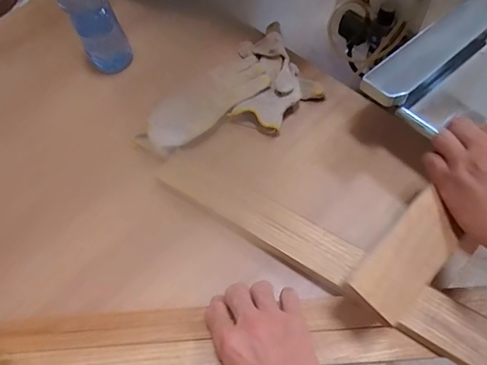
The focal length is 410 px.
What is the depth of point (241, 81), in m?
0.521
